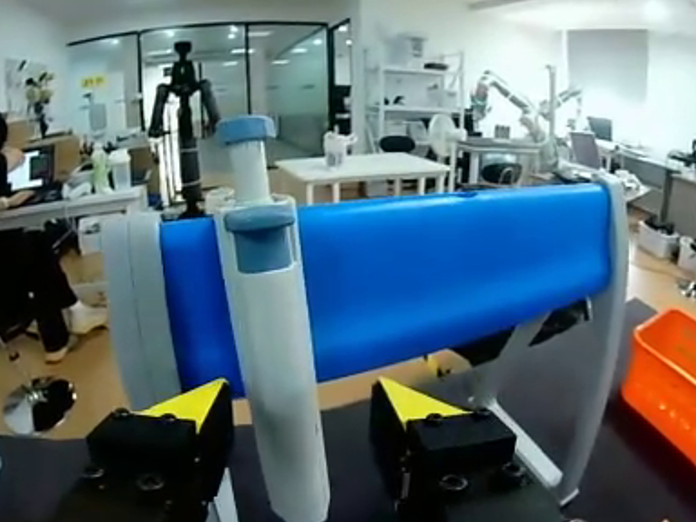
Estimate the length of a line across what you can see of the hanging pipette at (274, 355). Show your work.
Actual span ≈ 2.3 cm
Endpoints: (239, 360), (313, 351)
Span in pixels = sqrt((313 - 239)^2 + (360 - 351)^2) = 75 px
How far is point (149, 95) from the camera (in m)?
5.106
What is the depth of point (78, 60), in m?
4.651
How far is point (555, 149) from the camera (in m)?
2.284
